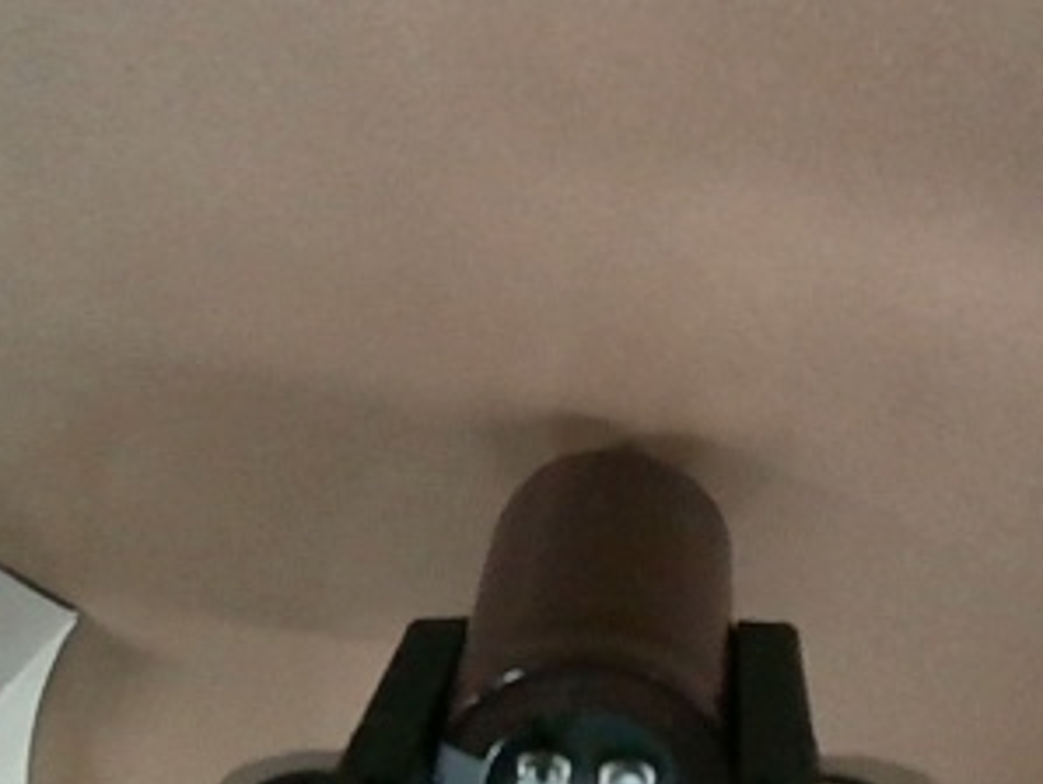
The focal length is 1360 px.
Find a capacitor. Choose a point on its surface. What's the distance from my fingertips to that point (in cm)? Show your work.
Where the fingertips would meet: at (598, 751), depth ≈ 16.4 cm
Capacitor: at (582, 747), depth ≈ 12.9 cm
Ahead = object depth - fingertip depth = 12.9 - 16.4 = -3.5 cm
Right of the fingertips ≈ 0.1 cm
Down from the fingertips ≈ -1.4 cm
Total distance = √(ahead² + right² + down²) = √((-3.5)² + 0.1² + (-1.4)²) = 3.8 cm
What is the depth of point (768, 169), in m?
0.161
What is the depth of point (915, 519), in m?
0.175
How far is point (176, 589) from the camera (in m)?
0.184
